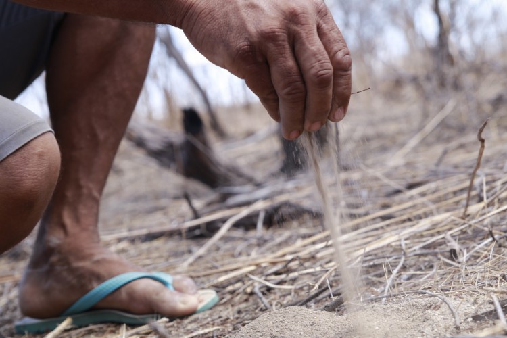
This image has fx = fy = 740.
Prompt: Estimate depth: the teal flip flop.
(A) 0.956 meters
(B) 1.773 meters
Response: A

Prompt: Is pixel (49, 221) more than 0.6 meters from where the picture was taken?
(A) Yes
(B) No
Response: A

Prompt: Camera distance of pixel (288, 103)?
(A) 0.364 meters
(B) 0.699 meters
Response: B

